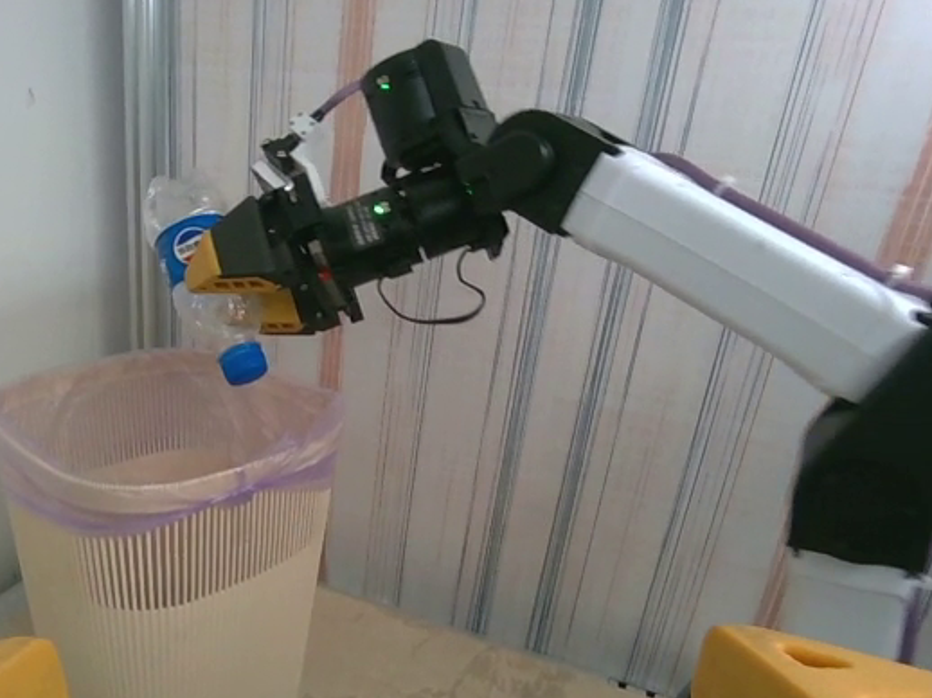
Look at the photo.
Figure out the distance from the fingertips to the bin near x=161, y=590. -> ~16.9 in
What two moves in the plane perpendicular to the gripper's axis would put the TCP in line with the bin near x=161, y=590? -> 5.8 in left and 10.1 in down
